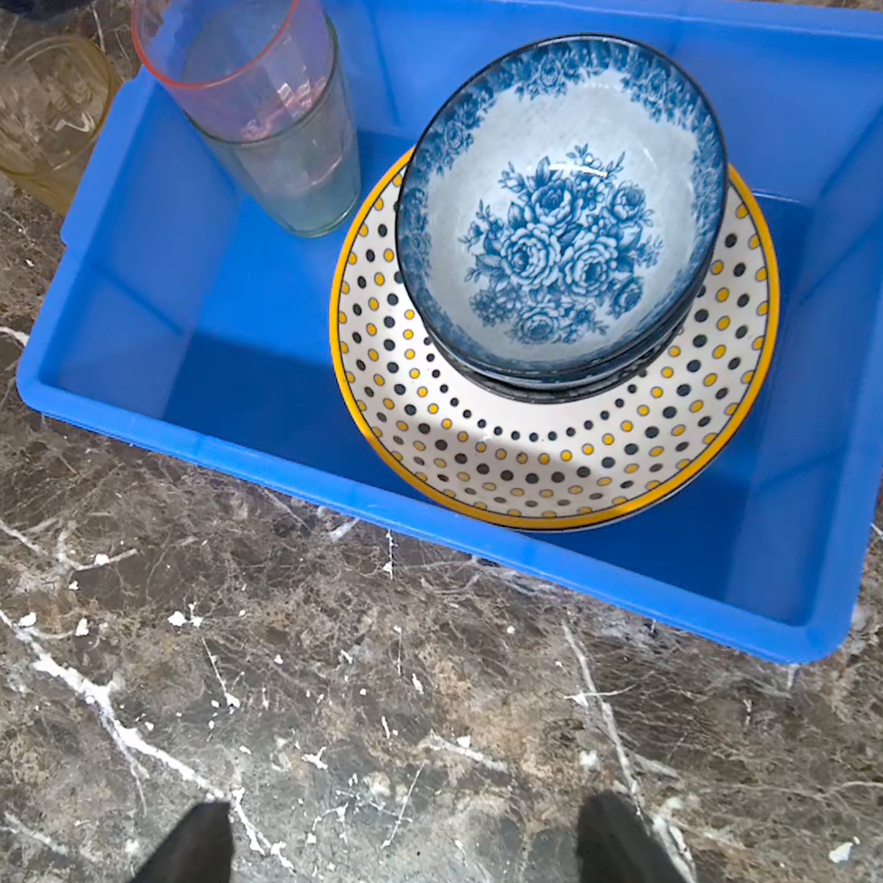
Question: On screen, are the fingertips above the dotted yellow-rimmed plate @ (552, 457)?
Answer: No.

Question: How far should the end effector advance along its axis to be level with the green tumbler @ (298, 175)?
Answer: 0.293 m.

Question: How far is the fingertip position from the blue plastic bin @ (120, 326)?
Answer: 0.308 m.

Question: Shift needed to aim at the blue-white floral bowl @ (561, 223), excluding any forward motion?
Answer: Right: 0.071 m / up: 0.065 m.

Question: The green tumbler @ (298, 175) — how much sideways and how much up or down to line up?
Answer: Left: 0.053 m / up: 0.081 m.

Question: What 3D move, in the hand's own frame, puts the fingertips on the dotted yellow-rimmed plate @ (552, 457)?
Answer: Right: 0.074 m / down: 0.033 m / forward: 0.207 m.

